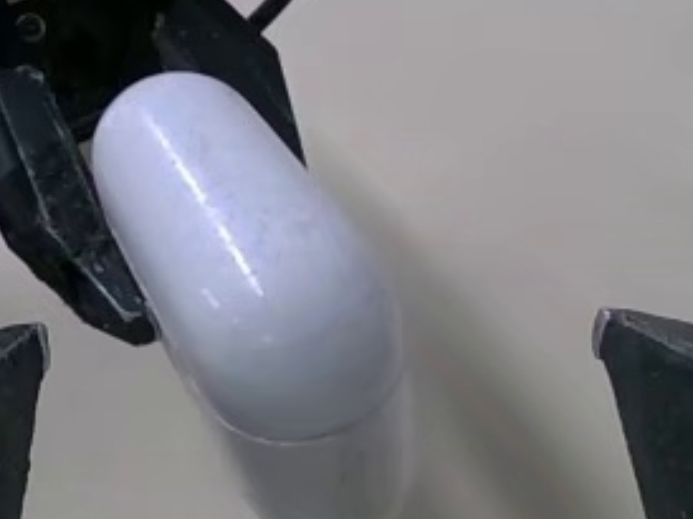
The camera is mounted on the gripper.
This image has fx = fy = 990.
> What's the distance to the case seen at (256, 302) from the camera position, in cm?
8.8 centimetres
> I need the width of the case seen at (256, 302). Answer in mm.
22 millimetres
